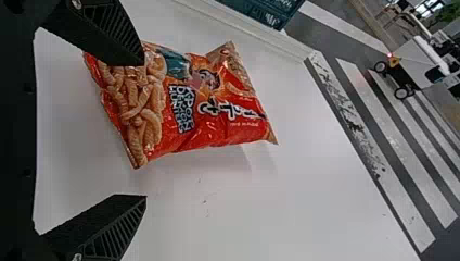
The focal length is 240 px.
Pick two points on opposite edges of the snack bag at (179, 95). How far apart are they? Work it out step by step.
Real size: about 11.5 cm
Endpoints: (171, 50), (189, 149)
Size in pixels = sqrt((189 - 171)^2 + (149 - 50)^2) = 101 px
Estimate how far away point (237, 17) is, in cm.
47.0
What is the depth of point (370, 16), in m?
5.89
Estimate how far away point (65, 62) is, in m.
0.25
